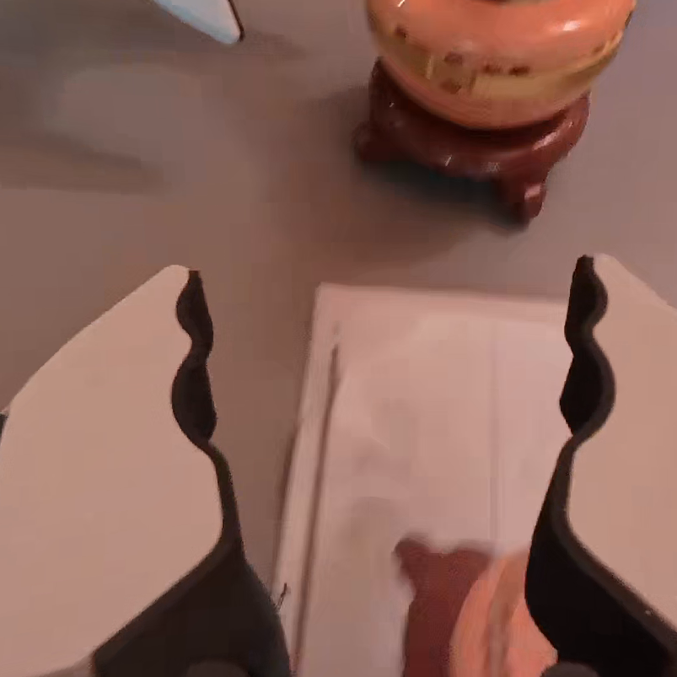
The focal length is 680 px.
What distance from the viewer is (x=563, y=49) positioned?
0.180 meters

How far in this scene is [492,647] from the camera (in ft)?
0.570

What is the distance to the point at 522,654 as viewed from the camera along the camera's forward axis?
0.172 meters

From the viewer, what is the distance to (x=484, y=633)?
6.90 inches

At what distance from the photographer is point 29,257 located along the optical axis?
236 mm

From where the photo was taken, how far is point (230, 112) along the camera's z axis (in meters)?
0.265

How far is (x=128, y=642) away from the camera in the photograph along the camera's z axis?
6.6 centimetres

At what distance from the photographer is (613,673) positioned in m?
0.067

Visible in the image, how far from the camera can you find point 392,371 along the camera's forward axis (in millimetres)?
211
